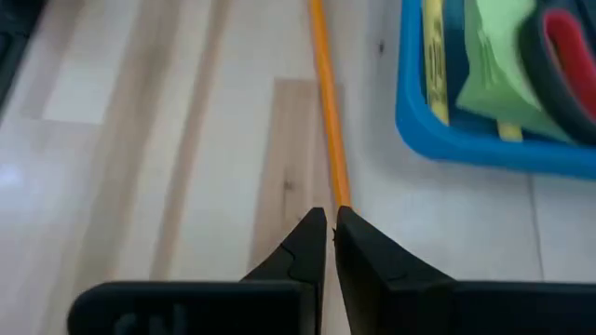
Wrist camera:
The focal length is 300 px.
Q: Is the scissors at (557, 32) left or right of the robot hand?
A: Right
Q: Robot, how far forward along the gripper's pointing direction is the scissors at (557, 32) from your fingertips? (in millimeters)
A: 54 mm
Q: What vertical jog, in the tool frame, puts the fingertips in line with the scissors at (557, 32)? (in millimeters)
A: Up 66 mm
